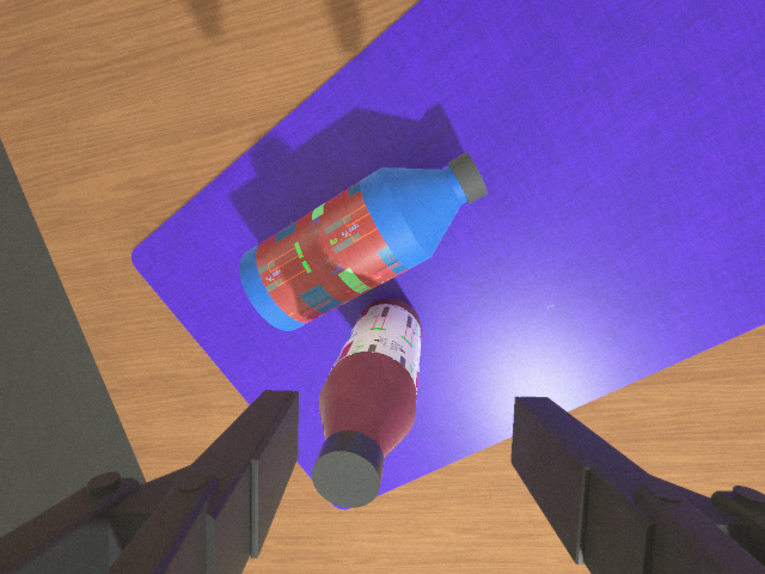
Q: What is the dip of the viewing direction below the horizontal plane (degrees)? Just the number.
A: 72
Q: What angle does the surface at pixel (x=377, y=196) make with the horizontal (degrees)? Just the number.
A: 34
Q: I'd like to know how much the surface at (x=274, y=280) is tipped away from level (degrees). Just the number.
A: 12
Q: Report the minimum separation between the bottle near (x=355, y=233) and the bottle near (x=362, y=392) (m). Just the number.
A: 0.017
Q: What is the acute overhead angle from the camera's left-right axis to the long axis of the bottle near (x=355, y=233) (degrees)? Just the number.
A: 30
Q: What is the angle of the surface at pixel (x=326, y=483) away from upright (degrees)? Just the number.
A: 90
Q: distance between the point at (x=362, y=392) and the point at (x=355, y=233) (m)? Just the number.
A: 0.094
